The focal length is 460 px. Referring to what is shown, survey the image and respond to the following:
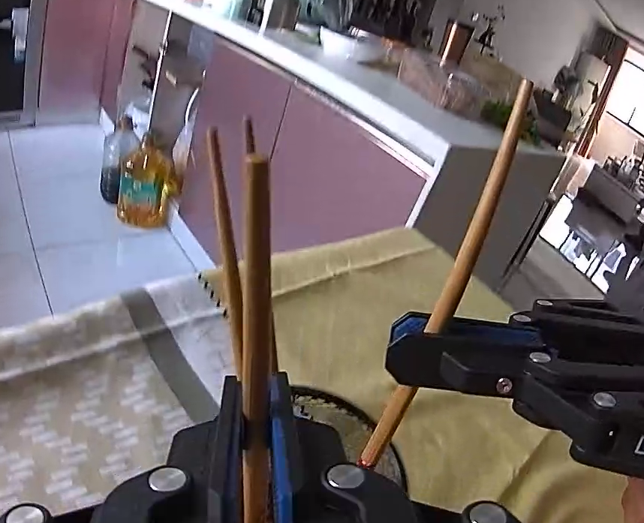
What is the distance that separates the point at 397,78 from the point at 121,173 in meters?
0.993

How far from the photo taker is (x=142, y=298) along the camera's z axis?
1.051ft

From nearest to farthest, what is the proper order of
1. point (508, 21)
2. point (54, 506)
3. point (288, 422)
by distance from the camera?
point (288, 422) < point (54, 506) < point (508, 21)

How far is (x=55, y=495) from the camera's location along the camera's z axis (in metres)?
0.197

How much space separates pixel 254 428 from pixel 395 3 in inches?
160.30

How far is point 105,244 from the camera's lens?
1449 mm

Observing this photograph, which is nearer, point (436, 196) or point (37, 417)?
point (37, 417)

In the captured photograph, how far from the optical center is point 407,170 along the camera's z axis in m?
0.778

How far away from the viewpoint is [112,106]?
1973mm

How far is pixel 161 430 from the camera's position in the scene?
25.9 cm

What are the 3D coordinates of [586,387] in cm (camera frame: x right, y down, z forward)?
(7.8, 3.5, 11.5)

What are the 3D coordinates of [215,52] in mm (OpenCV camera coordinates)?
(-287, -597, 1197)

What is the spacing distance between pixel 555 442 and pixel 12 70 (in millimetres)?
2329

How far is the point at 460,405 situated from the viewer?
0.365m

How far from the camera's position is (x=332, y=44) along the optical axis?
3.385 ft

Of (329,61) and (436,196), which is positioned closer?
(436,196)

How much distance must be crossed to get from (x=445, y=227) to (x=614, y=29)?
5.906m

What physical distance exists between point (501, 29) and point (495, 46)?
8.54 inches

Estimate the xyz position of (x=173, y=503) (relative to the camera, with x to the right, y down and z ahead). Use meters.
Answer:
(-0.025, 0.043, 0.071)

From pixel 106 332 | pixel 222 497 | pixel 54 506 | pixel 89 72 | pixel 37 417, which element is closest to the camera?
pixel 222 497

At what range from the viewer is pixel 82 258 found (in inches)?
53.48

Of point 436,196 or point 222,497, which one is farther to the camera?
point 436,196

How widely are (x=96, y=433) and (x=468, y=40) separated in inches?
51.04
